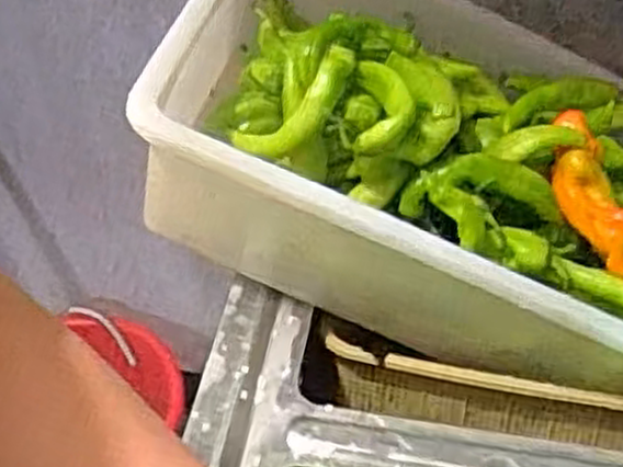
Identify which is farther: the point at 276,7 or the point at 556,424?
the point at 276,7

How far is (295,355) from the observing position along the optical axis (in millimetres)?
693

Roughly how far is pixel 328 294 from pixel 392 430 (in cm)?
12.0

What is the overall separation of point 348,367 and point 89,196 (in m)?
0.658

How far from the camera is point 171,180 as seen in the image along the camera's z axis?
635 mm

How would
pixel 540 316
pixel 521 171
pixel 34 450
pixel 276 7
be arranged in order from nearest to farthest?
1. pixel 34 450
2. pixel 540 316
3. pixel 521 171
4. pixel 276 7

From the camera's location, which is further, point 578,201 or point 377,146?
point 578,201

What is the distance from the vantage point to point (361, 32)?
2.258 feet

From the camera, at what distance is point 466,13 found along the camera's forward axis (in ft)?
2.807

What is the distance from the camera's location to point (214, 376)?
0.673 meters

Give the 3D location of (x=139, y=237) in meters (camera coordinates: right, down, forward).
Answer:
(-0.259, 0.003, 1.317)

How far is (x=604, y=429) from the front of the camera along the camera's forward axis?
27.46 inches

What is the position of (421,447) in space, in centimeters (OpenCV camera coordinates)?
(7.6, 14.6, 62.2)

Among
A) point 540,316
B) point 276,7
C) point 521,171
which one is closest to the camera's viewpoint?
point 540,316

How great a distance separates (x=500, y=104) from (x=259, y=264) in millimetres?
294

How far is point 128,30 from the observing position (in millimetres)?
1062

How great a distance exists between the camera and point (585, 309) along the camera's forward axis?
616 millimetres

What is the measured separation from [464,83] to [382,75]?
14.9 cm

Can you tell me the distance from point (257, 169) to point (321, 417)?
186 mm

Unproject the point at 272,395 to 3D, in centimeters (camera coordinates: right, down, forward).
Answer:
(-2.9, 11.7, 65.5)

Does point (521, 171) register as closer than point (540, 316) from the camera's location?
No

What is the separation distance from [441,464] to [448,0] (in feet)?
1.510

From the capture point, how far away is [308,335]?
73.9 centimetres
